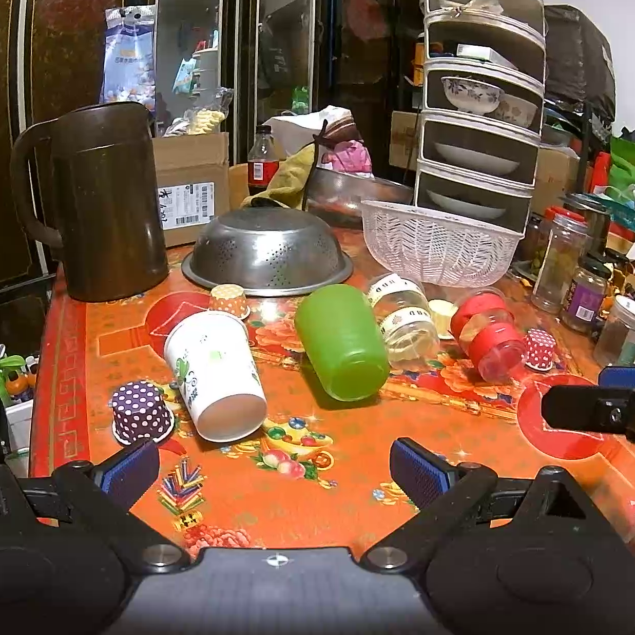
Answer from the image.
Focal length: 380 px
(1) After a horizontal flip of the picture, would the upturned steel colander sit further to the right or left than the brown jug?
Solution: Left.
(2) Suppose someone pokes the purple dotted cupcake liner so it slides right in the picture; does it go toward the centre or away from the centre of the frame?
Solution: Toward the centre.
(3) If you need the longer item, which of the paper cup @ 217,373 or the brown jug should you not choose?
Solution: The paper cup.
(4) Would the lens need a longer focus distance for the upturned steel colander than for the purple dotted cupcake liner?
Solution: Yes.
(5) To give the red-banded cup @ 488,334 more sideways clearance from the paper cup @ 217,373, which way should the red-banded cup @ 488,334 be slid in the image, left or right?
Solution: Right.
(6) With the green cup @ 343,342 in the right hand and the brown jug in the left, each pinched across its width, which hand has the smaller gap between its fingers, left arm or right arm?
Solution: Right arm.
